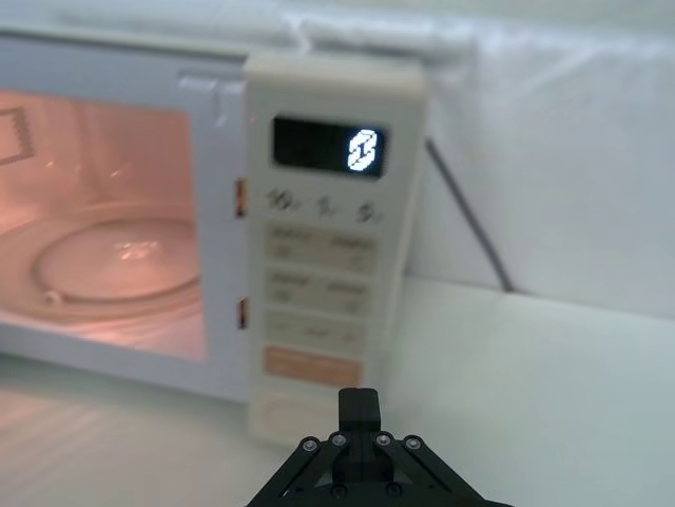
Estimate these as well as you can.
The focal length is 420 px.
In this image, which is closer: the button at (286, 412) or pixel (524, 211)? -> button at (286, 412)
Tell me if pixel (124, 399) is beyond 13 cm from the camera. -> yep
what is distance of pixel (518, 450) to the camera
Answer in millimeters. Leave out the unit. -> 200
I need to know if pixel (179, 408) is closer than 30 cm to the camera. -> yep
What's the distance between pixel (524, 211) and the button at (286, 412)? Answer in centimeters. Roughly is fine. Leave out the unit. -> 20
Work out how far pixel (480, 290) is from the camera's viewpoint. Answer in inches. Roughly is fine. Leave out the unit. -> 12
